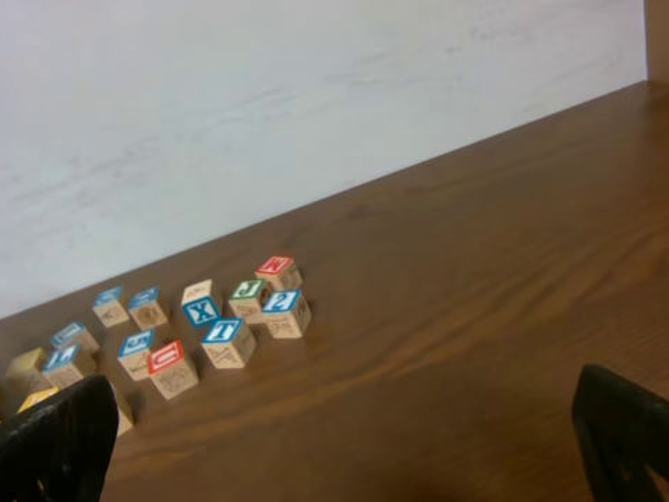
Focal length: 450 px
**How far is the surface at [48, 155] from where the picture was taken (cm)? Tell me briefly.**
The surface at [48, 155] is at a depth of 53.5 centimetres.

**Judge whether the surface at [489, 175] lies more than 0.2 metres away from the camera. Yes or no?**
Yes

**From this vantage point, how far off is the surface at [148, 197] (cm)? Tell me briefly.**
Relative to the camera, the surface at [148, 197] sits at a depth of 58.0 centimetres.

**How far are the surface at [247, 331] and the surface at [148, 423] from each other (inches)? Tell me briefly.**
Straight-line distance, the surface at [247, 331] to the surface at [148, 423]: 4.1 inches.

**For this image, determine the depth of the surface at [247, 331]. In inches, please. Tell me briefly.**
In camera coordinates, the surface at [247, 331] has a depth of 15.1 inches.

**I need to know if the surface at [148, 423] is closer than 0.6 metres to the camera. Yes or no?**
Yes

